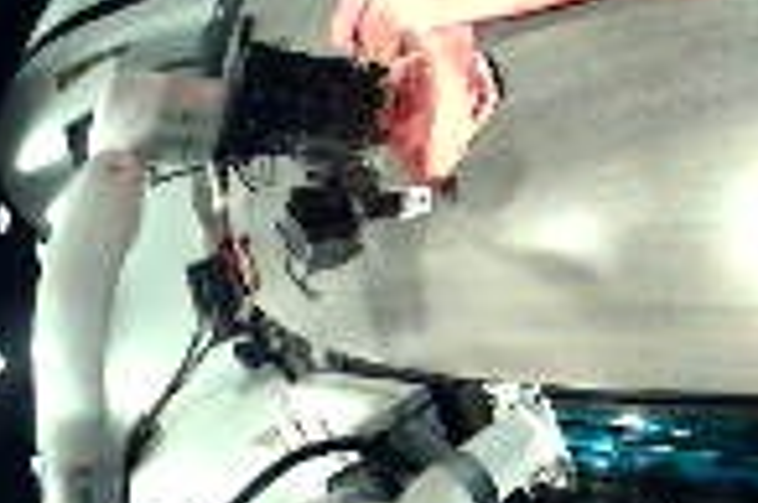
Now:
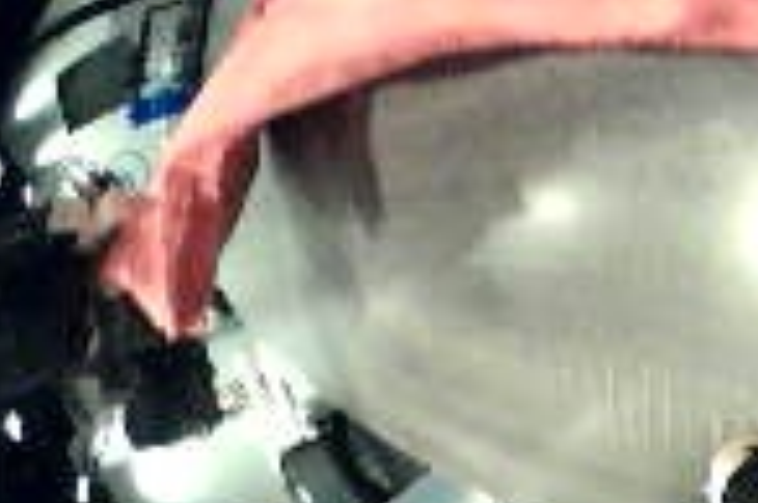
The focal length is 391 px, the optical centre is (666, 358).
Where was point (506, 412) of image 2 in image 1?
[586, 291]
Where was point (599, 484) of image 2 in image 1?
[658, 328]
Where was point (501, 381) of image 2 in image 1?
[584, 264]
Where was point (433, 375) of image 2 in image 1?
[524, 284]
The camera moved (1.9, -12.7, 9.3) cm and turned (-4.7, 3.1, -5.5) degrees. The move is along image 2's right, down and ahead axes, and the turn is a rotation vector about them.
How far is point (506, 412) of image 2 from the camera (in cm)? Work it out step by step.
In image 1: (586, 291)
Lens distortion: small
Without the rotation = (586, 291) rotated by (4.7, -3.1, 5.5) degrees = (571, 248)
Disparity in y = 248 - 412 = -164 px
Pixels from centre = 248 - 358 = -110 px
Depth = (focal length * move down - pixels from centre * move ahead) / disparity = (391 * (-12.7) - (-110) * 9.3) / (-164) = (-4965.7 - (-1023)) / (-164) = -3942.7 / (-164) = 24.0 cm
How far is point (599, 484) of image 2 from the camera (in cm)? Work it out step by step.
In image 1: (658, 328)
Lens distortion: small
Without the rotation = (658, 328) rotated by (4.7, -3.1, 5.5) degrees = (641, 294)
Disparity in y = 294 - 484 = -190 px
Pixels from centre = 294 - 358 = -64 px
Depth = (focal length * move down - pixels from centre * move ahead) / disparity = (391 * (-12.7) - (-64) * 9.3) / (-190) = (-4965.7 - (-595.2)) / (-190) = -4370.5 / (-190) = 23.0 cm
